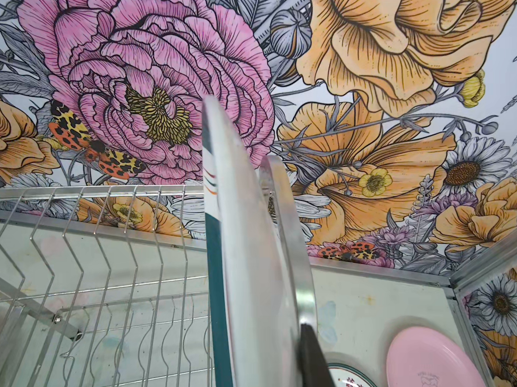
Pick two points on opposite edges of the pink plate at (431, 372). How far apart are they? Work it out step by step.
Actual size ≈ 17.4 cm
Edge pixels: (386, 365), (473, 365)
Size in pixels = 473 - 386 = 87 px
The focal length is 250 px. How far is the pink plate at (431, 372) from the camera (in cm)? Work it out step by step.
Distance = focal length · actual size / size in pixels = 250 · 17.4 / 87 = 50.0 cm
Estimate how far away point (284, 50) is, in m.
0.313
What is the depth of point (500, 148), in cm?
38.5
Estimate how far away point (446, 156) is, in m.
0.403
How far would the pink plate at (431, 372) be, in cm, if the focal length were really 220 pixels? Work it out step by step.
Distance = focal length · actual size / size in pixels = 220 · 17.4 / 87 = 44.0 cm
